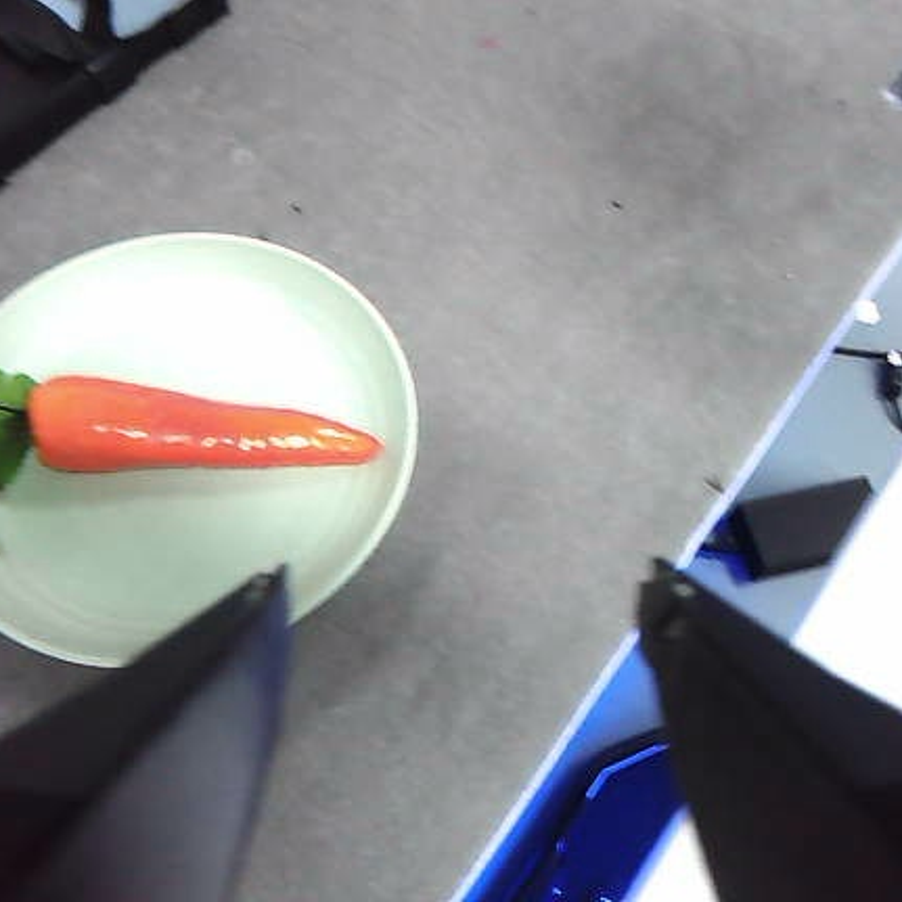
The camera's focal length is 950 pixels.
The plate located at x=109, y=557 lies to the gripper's left.
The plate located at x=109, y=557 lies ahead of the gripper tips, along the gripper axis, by 0.226 metres.
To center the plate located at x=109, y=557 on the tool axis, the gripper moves 0.146 metres left and 0.124 metres down.
